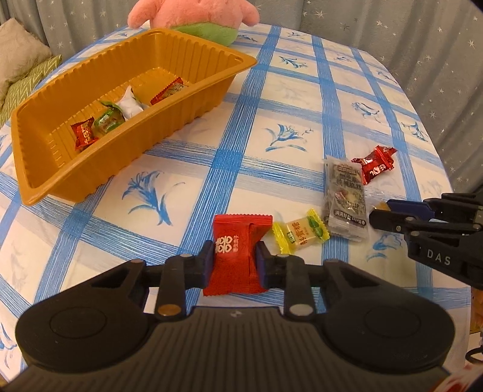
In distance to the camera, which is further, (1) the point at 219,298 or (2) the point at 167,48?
(2) the point at 167,48

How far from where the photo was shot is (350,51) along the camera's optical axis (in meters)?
0.479

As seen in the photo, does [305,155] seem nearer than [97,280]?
No

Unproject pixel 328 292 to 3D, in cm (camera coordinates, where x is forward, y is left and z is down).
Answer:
(7.8, -3.7, 4.0)

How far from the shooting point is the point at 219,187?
20.9cm

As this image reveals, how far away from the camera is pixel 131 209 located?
0.622 feet

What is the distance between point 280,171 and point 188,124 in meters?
0.121

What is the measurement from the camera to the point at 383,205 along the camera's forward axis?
0.192m

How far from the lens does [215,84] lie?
21.8cm

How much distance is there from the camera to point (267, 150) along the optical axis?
239 mm

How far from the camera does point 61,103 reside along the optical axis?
23.2cm

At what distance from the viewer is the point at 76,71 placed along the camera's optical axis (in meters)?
0.227

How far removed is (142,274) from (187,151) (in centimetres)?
16.8

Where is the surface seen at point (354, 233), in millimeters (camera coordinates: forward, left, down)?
(173, -103, 37)

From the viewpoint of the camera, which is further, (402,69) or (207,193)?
(402,69)

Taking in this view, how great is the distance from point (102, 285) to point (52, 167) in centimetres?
22.0

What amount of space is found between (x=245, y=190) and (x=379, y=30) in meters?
0.704
